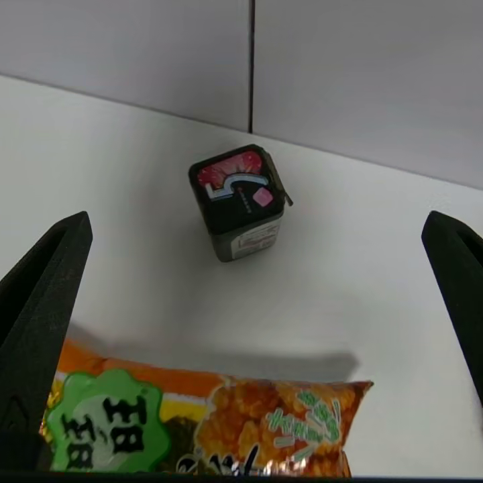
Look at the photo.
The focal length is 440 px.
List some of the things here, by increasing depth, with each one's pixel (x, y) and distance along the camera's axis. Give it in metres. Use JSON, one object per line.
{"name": "black object", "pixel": [241, 197], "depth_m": 0.233}
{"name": "orange snack bag", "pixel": [102, 414], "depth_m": 0.240}

